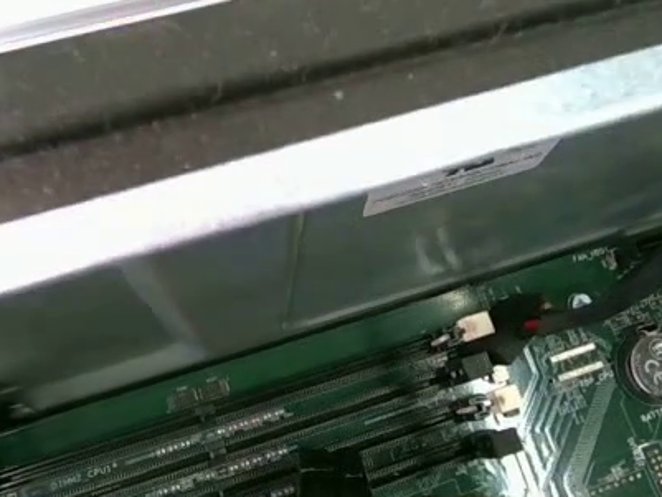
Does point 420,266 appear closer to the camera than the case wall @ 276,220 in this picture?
Nope
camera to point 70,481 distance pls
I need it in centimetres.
17.7 cm
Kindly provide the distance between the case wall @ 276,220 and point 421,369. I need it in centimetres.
15.1 cm
